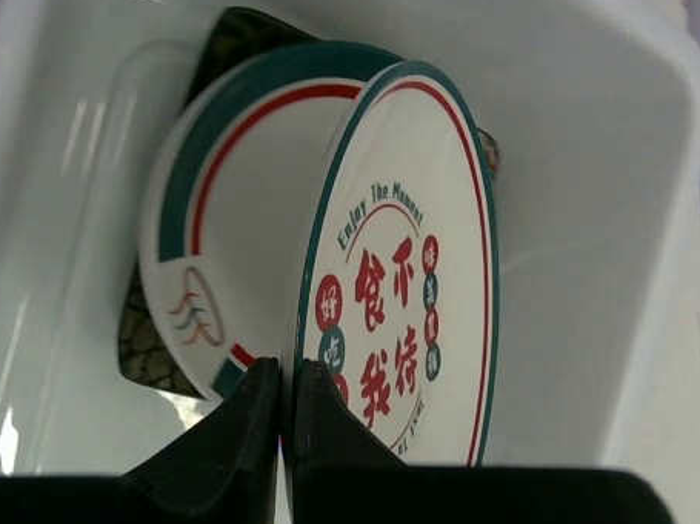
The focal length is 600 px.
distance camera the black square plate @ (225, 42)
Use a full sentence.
The z-distance from the camera to the black square plate @ (225, 42) is 284 mm.
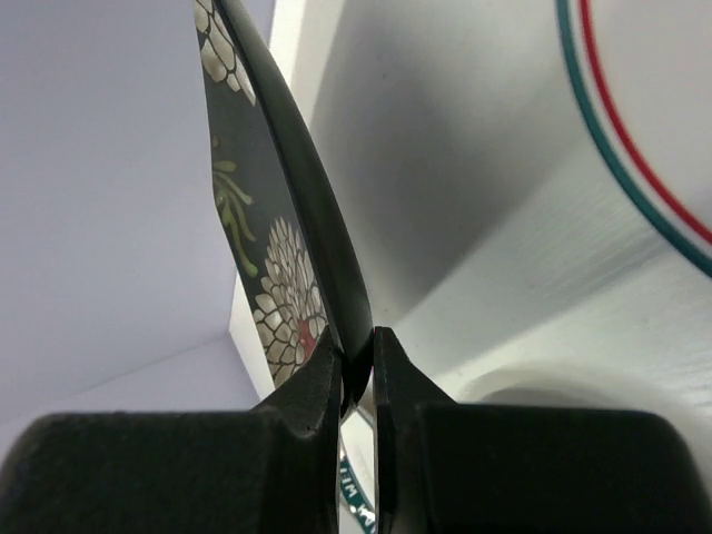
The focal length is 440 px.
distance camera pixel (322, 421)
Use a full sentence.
The z-distance from the camera to pixel (322, 421) is 72 mm.
